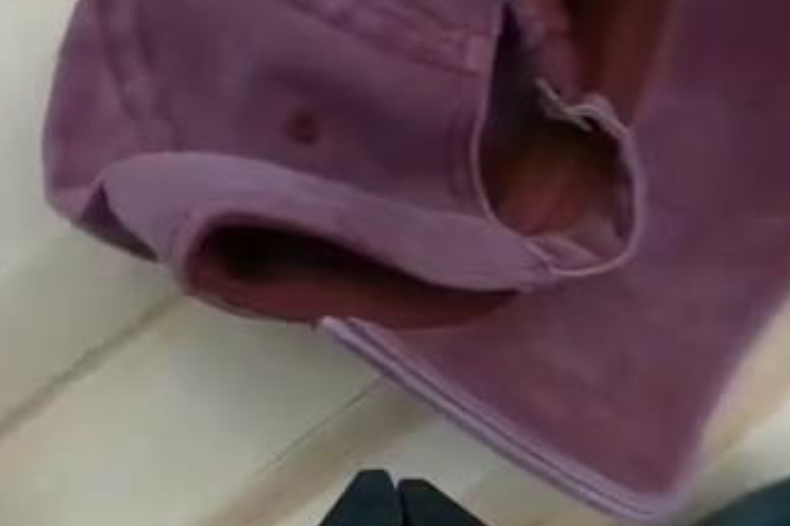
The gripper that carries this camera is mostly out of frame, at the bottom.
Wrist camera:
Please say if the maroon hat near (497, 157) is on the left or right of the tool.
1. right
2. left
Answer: 1
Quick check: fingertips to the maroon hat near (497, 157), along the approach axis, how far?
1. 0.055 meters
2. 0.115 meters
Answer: 2
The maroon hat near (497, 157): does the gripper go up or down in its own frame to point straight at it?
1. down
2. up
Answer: 2
